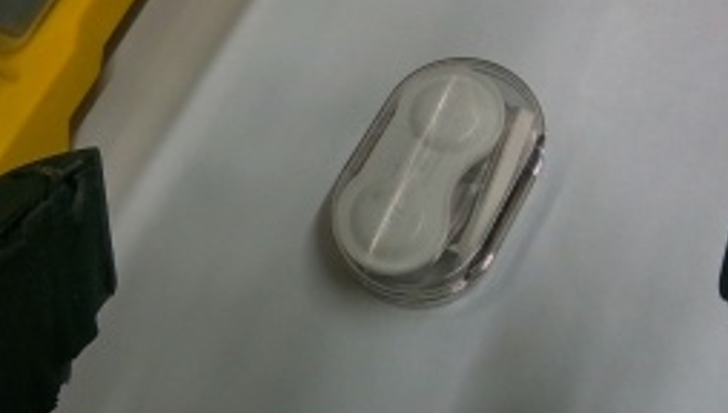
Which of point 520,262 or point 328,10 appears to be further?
point 328,10

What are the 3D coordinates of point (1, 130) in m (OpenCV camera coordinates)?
(-0.096, -0.020, 0.161)

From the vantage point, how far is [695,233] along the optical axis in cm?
15.1

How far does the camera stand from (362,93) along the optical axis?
0.18 metres

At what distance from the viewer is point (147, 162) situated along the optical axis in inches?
7.04

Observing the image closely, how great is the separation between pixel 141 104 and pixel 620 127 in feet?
0.45

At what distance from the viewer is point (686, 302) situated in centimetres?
14.7

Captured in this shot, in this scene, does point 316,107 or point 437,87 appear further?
point 316,107

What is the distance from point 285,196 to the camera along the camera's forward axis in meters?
0.17

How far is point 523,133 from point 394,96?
0.03 meters

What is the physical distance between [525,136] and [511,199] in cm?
1.6

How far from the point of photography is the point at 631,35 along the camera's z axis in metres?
0.17

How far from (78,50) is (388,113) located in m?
0.09

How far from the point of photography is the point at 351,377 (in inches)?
6.03

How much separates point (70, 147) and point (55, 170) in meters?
0.12

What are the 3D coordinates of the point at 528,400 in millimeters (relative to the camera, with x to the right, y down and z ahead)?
(37, 44, 146)

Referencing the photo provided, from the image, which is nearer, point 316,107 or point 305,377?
point 305,377

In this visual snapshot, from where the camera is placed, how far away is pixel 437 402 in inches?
5.85

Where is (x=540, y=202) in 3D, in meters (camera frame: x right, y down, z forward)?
(0.045, -0.001, 0.159)

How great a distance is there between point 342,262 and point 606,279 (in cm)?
6.5

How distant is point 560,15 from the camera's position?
17.4cm
